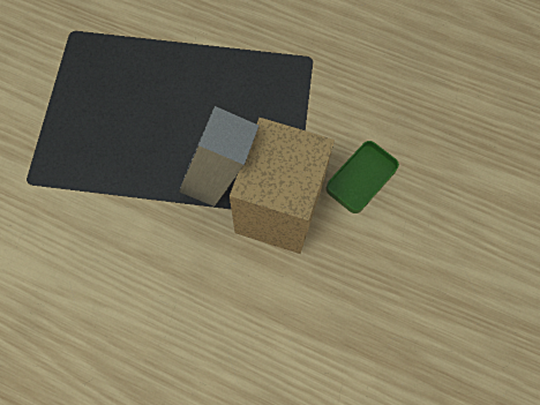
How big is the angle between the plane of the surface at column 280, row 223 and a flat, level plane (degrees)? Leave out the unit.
90
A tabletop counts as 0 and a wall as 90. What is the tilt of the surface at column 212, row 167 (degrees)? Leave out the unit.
90
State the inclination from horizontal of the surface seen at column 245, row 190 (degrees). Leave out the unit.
0
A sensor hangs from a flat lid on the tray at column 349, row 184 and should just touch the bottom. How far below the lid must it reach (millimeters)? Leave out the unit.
11
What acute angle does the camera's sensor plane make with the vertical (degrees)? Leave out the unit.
69
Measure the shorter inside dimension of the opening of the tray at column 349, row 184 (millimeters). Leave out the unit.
48
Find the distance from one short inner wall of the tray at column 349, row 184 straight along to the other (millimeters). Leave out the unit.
81
